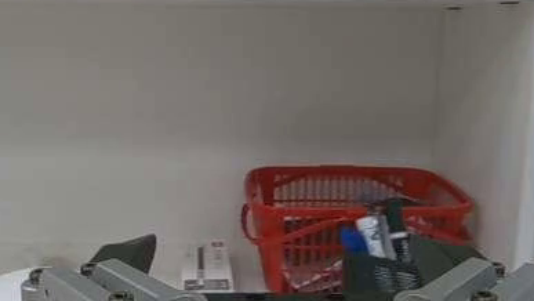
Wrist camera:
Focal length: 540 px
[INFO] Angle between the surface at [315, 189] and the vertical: 8°
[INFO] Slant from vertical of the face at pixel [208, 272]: 89°
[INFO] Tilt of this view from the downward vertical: 77°
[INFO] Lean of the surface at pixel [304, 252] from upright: 14°
